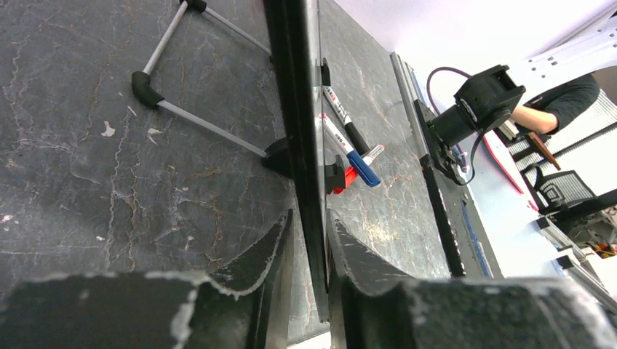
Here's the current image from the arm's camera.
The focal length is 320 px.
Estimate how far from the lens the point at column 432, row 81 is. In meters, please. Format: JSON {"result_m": 0.855}
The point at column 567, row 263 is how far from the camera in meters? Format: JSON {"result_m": 0.752}
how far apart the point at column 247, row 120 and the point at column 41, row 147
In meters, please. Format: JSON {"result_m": 0.140}
